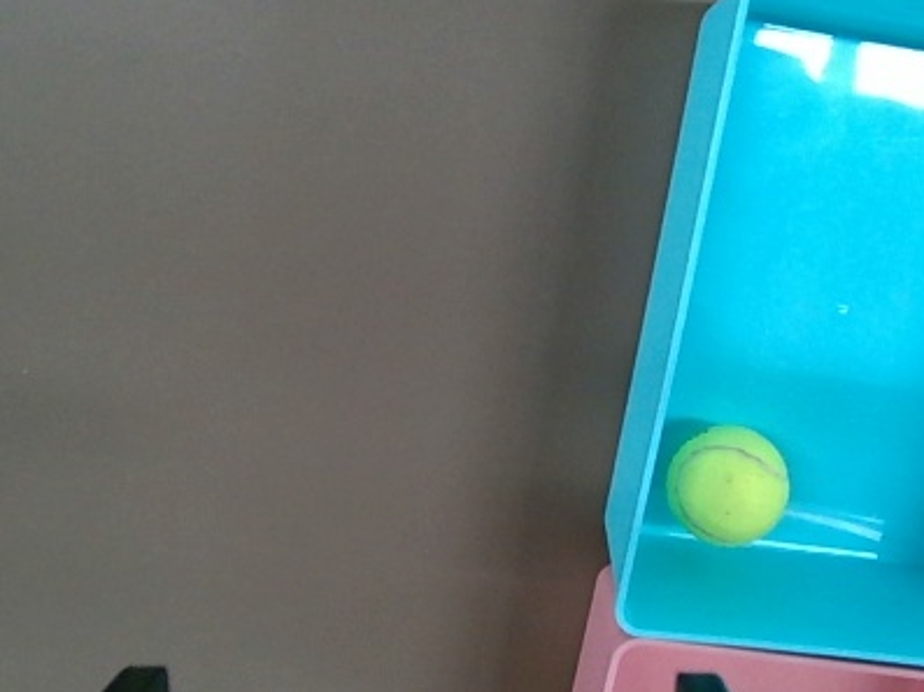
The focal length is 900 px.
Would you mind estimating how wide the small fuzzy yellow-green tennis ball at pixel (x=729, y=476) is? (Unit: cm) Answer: 6.2 cm.
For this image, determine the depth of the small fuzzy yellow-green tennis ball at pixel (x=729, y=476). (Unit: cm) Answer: 47.1 cm.
